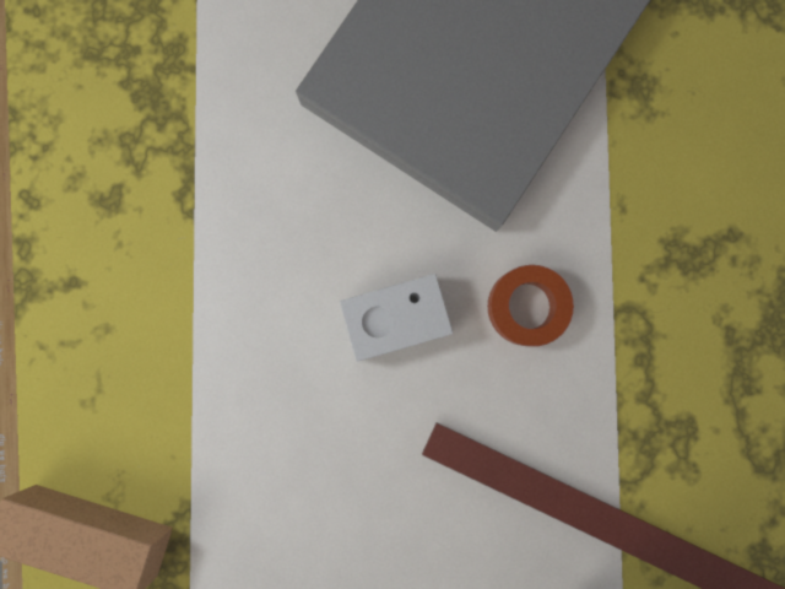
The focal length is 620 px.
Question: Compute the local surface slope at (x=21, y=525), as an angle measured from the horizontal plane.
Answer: 0 deg

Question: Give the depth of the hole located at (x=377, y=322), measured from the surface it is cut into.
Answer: 0.4 cm

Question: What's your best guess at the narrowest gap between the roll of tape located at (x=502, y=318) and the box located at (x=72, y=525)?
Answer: 26.2 cm

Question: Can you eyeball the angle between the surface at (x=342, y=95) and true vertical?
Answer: 90 deg

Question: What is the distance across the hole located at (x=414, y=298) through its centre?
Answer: 0.7 cm

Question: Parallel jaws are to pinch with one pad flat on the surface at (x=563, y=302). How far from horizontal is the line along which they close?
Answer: 90 deg

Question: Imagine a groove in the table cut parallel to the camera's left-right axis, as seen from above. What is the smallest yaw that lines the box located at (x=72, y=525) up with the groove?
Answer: 17 deg

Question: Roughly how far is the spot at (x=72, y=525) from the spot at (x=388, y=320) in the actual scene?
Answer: 23.7 cm

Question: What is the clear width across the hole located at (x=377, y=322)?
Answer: 2.1 cm

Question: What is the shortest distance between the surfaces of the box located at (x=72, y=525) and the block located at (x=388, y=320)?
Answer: 17.2 cm

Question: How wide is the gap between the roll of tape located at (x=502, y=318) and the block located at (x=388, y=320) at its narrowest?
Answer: 3.0 cm

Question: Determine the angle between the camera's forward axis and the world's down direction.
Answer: 4 deg

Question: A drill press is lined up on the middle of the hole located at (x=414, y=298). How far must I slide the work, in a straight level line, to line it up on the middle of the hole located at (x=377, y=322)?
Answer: 2.9 cm

